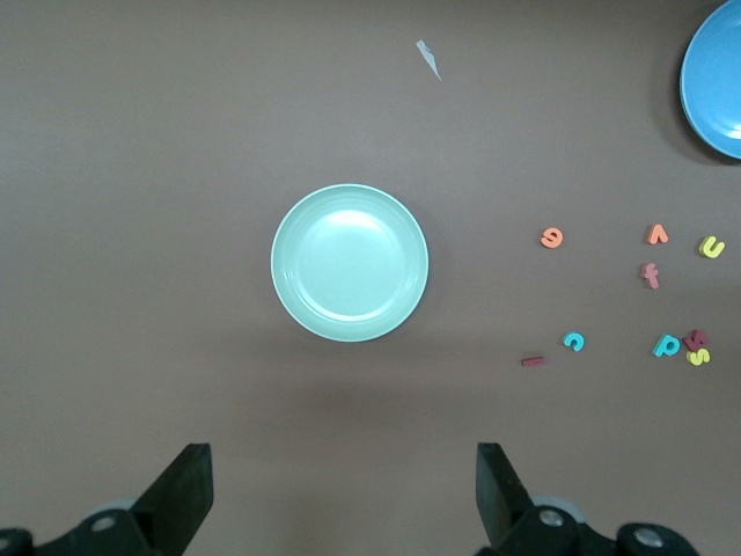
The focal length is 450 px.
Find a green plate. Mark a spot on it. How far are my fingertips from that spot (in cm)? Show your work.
Where the fingertips would meet: pixel (345, 452), depth ~ 16.4 cm
Green plate: pixel (349, 257), depth ~ 57.7 cm
Forward = object depth - fingertip depth = 57.7 - 16.4 = 41.3 cm
Right of the fingertips ~ -2.2 cm
Down from the fingertips ~ -9.5 cm
Straight-line distance = sqrt(forward**2 + right**2 + down**2) = sqrt(41.3**2 + (-2.2)**2 + (-9.5)**2) = 42.4 cm
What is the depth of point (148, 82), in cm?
56.6
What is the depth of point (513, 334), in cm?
59.3
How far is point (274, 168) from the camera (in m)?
0.575
